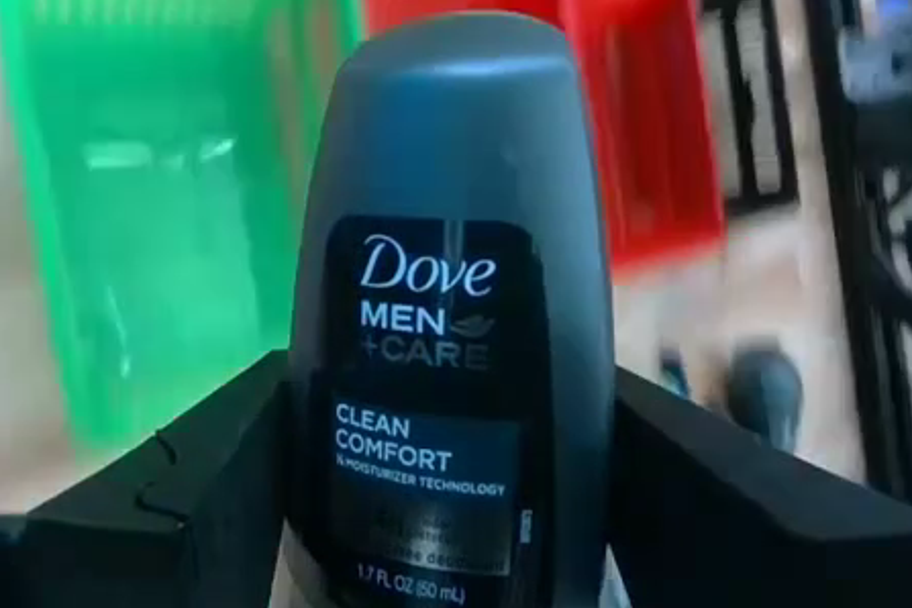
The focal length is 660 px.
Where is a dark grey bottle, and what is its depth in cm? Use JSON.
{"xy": [453, 341], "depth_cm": 7.5}
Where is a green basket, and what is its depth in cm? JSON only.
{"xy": [180, 23], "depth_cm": 23.7}
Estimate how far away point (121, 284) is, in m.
0.229
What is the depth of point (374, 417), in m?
0.078
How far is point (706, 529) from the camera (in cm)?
6.8
